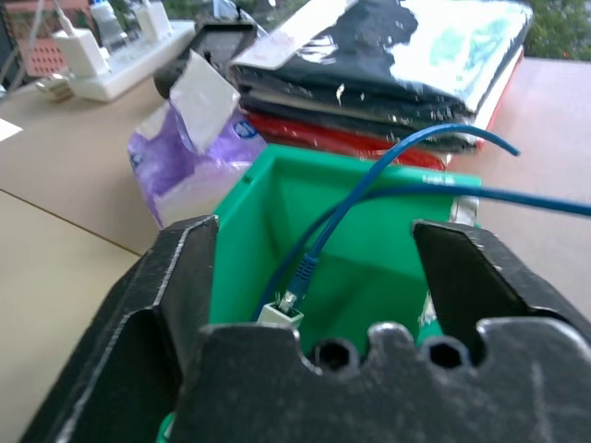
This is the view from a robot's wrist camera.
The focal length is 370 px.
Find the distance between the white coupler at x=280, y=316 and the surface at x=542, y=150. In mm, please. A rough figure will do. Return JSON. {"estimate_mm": 273}
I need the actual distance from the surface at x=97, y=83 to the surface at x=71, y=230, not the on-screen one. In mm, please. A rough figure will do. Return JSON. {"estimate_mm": 265}
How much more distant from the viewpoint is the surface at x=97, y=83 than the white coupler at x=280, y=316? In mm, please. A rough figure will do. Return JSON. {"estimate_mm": 310}
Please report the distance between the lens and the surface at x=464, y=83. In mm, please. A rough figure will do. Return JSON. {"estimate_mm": 232}
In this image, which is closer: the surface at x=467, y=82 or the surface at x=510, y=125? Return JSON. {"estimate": "surface at x=467, y=82"}
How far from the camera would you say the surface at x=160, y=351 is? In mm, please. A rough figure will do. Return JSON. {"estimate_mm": 63}
